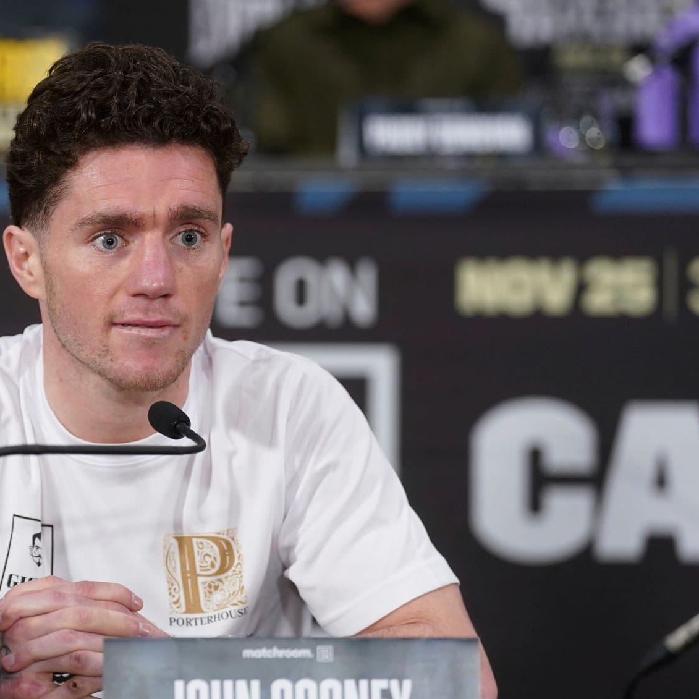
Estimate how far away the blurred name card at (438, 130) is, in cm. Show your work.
Opposite edges: (339, 131), (537, 126)
Real size ≈ 37.9 cm
Size in pixels = √((537 − 339)² + (131 − 126)²) = 198 px
Focal length ≈ 2930 px
Distance from the camera = focal length × real size / size in pixels = 2930 × 37.9 / 198 = 560.8 cm
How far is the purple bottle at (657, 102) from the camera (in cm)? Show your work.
Opposite edges: (659, 64), (659, 150)
Real size ≈ 19.7 cm
Size in pixels = 150 − 64 = 86 px
Distance from the camera = focal length × real size / size in pixels = 2930 × 19.7 / 86 = 671.2 cm
